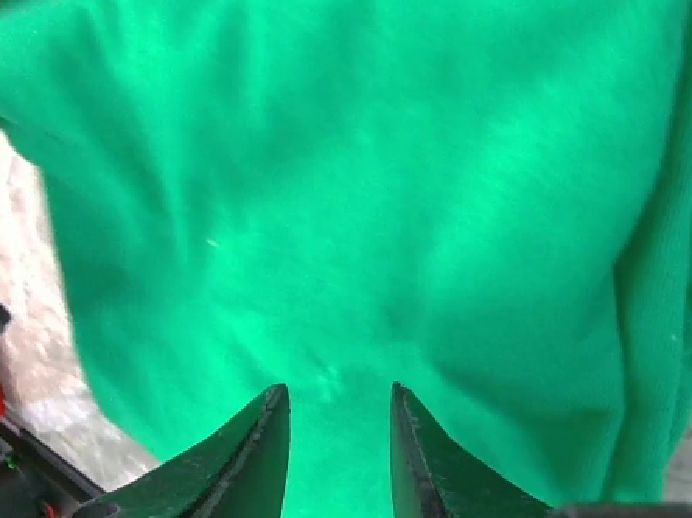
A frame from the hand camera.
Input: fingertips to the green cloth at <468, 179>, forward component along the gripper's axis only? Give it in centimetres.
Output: 1.7
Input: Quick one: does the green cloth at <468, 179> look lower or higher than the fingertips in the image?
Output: higher
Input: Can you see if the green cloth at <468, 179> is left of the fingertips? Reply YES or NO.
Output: NO
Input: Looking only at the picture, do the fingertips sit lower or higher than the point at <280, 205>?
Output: lower
